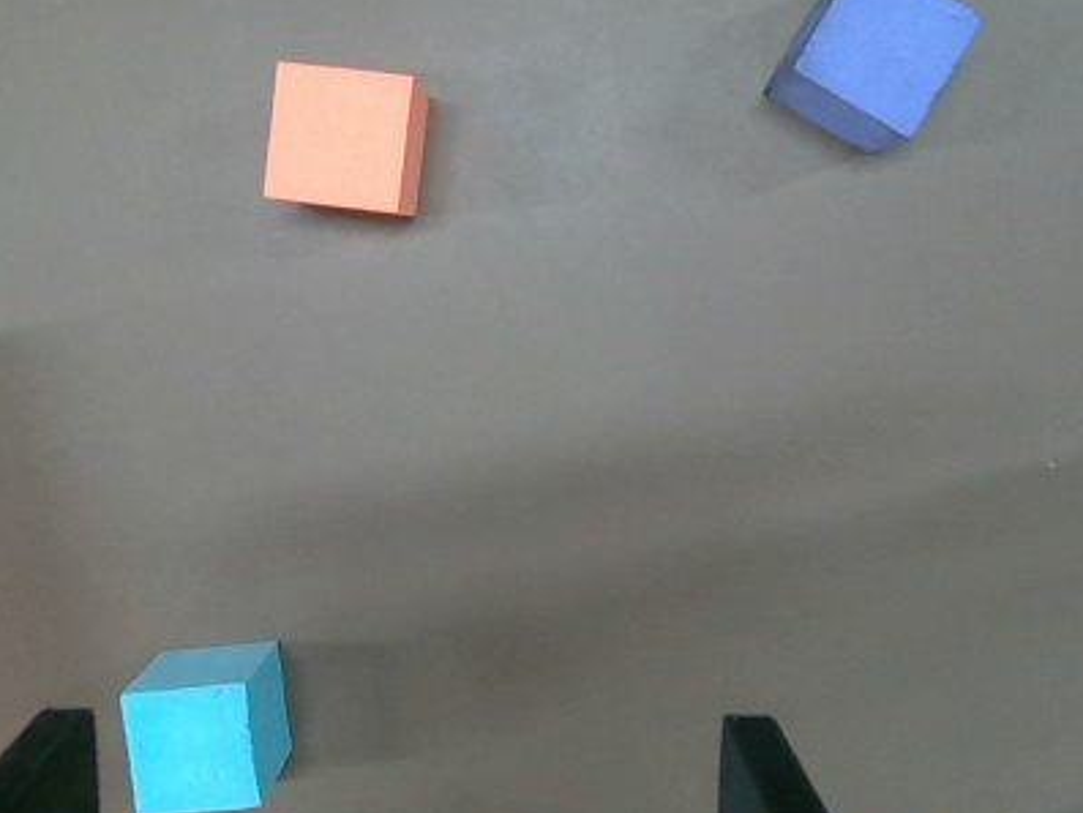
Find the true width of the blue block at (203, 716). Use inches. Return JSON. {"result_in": 3.0}
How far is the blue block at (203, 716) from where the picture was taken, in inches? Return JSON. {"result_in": 19.0}
